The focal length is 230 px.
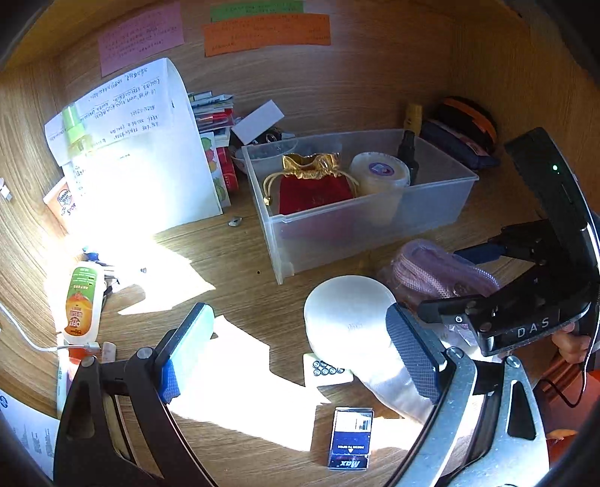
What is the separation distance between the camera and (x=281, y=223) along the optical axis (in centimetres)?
16.8

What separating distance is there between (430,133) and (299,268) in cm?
39.6

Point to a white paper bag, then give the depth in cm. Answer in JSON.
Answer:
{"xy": [142, 157], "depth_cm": 21.2}

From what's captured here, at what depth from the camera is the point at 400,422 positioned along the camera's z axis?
0.119 meters

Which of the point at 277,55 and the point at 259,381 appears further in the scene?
the point at 277,55

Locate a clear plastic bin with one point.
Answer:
(375, 224)

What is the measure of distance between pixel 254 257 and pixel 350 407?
0.573ft

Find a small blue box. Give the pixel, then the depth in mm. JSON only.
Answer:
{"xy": [350, 438], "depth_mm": 111}

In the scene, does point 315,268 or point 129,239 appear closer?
point 315,268

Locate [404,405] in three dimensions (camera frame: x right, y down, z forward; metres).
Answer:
(0.069, 0.107, 0.113)

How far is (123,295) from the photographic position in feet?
0.693

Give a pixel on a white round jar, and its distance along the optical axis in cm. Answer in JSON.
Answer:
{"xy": [346, 314], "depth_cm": 14.5}

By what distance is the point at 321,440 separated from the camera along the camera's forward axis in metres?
0.118

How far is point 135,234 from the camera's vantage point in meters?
0.268

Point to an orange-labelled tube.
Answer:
(80, 304)

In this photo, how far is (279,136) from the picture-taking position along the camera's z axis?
327 mm

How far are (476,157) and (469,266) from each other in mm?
287

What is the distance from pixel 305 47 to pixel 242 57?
107 millimetres

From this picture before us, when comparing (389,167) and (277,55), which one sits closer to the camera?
(389,167)

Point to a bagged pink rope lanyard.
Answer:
(431, 270)

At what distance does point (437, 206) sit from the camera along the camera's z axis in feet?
0.738

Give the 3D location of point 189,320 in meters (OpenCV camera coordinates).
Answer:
(-0.048, 0.033, 0.088)

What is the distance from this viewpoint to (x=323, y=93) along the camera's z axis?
35.0 centimetres
